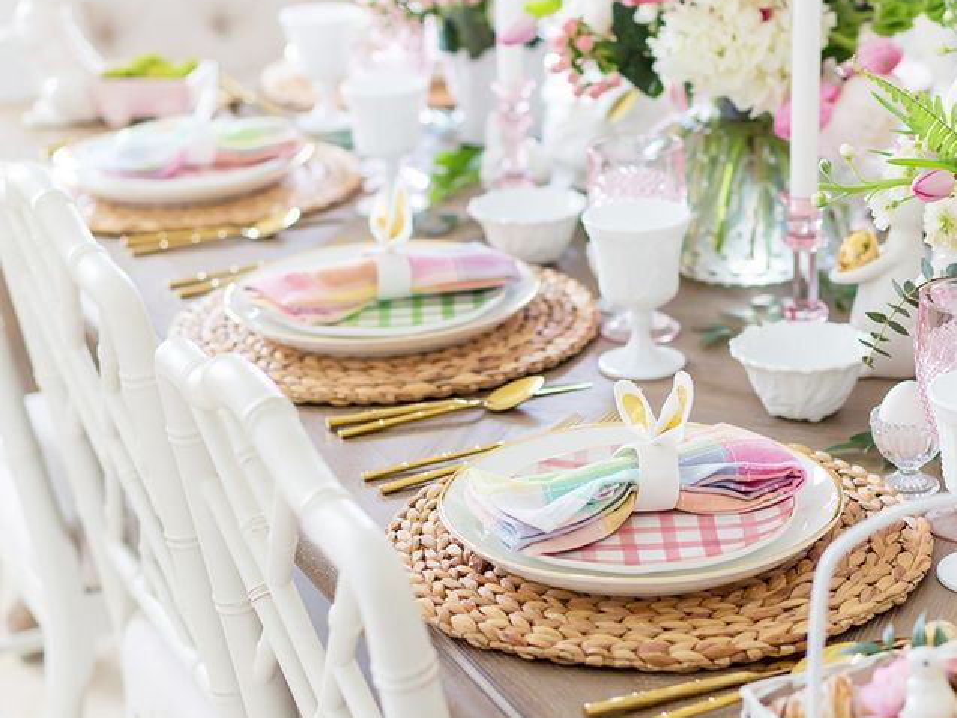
Which object is longer along its longest side, the white dinner plate seen at column 636, row 579 or the round seagrass charger seen at column 661, row 619?

round seagrass charger

Estimate the true distance between the gold spoon seen at column 458, row 404 and the plaid napkin seen at column 615, row 482. Give it in m. Leave out the unit.

0.35

What's the z-distance of the white dinner plate seen at column 636, row 579 from the camera in m? Leave out the unit.

1.80

distance from camera to the plaid napkin seen at column 615, row 482 in m? Leave out the unit.

1.87

Whats the length of the plaid napkin seen at column 615, row 482
Give it in m. Leave out the unit.

0.22

